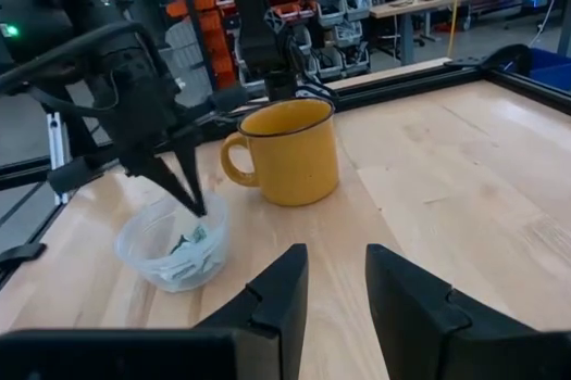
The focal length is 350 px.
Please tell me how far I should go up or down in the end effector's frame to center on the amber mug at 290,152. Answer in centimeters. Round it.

It's 3 centimeters down in the gripper's frame.

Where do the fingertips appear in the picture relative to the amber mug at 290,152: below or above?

In the picture, the fingertips are below the amber mug at 290,152.

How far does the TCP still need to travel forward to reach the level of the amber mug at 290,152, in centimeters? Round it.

26 centimeters or so.

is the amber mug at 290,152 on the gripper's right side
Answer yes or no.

no

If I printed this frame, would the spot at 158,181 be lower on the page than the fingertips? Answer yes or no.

No.

